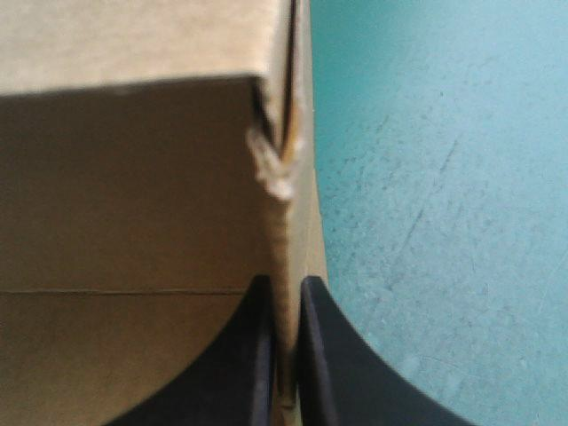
Depth estimate for the spot at pixel 563,347, please.

21.5 cm

For this photo, is the bare table near 426,177 or the spot at pixel 419,357 closer to the camera?

the spot at pixel 419,357

Estimate, in the real 3D scene, the distance from the spot at pixel 391,15 to the bare table near 426,177.

13.6 cm

What's the depth of the spot at pixel 295,302 in this frame?

9.7 cm

Give me the direct distance from the spot at pixel 563,347 to the spot at pixel 532,364.

1.7 cm

Give me the depth of the spot at pixel 391,15.

32.5 cm

depth check: the spot at pixel 532,364 vs the spot at pixel 497,198, which is farther

the spot at pixel 497,198

